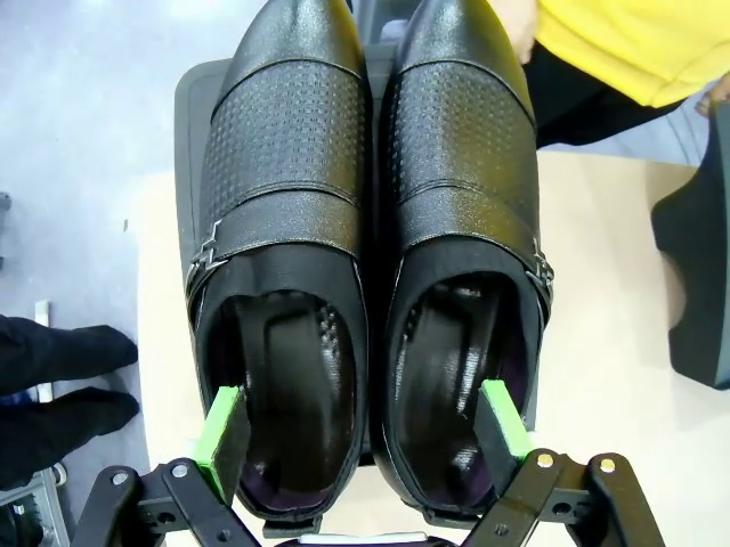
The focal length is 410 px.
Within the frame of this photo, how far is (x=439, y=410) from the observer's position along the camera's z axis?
15.5 cm

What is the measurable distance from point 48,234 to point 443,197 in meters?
1.60

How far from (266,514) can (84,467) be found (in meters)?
1.45

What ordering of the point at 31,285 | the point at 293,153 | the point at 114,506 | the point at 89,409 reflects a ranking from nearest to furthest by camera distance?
1. the point at 114,506
2. the point at 293,153
3. the point at 89,409
4. the point at 31,285

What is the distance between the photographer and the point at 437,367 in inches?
6.05

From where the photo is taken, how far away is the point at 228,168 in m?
0.16

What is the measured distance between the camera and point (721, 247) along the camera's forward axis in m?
0.25

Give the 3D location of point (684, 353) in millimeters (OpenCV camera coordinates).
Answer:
(301, 69, 301)

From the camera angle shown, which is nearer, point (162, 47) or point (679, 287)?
point (679, 287)

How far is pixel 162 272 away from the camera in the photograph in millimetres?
319

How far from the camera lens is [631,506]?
0.07 m

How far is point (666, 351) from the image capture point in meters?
0.32

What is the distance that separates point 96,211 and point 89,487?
3.200 feet

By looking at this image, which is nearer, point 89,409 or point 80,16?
point 89,409

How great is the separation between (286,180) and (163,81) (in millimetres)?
1518

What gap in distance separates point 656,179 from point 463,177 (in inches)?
13.33

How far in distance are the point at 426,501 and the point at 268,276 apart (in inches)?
4.25

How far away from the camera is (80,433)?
839 mm

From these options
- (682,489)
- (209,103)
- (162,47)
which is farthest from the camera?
(162,47)

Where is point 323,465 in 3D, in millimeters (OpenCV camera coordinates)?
(-16, 72, 150)

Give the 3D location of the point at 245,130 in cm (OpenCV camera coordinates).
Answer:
(-4.8, -6.1, 15.7)

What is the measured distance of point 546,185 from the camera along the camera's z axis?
33.9cm

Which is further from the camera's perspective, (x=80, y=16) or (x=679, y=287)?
(x=80, y=16)
